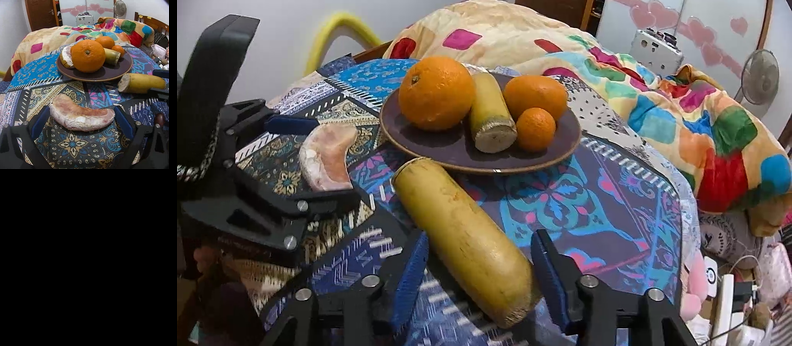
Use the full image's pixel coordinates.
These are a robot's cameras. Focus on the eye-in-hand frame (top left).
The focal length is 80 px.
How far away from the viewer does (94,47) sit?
0.126m

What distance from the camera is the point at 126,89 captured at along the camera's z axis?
0.115 meters

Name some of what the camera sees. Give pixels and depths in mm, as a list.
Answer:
- cloth-covered table (69,145): 85 mm
- dark plate (118,72): 148 mm
- pink pomelo wedge (80,119): 90 mm
- colourful quilt (120,29): 545 mm

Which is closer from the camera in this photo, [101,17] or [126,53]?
[126,53]

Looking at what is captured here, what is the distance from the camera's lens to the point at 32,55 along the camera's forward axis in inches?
15.91

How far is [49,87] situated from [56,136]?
10.0cm

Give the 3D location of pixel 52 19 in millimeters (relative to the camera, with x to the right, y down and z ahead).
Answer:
(-908, -1903, 1630)

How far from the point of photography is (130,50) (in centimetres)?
24.5

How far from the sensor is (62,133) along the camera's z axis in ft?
0.319

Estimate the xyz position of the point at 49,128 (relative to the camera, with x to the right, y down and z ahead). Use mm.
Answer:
(-55, 68, 103)

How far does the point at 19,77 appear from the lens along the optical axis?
0.636 ft

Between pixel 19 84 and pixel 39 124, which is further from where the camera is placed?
pixel 19 84

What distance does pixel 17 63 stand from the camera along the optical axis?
16.39 inches

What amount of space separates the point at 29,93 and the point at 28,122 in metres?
0.114

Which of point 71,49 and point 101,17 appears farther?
point 101,17

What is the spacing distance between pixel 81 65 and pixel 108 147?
0.446ft

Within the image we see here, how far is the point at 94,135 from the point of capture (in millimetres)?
93
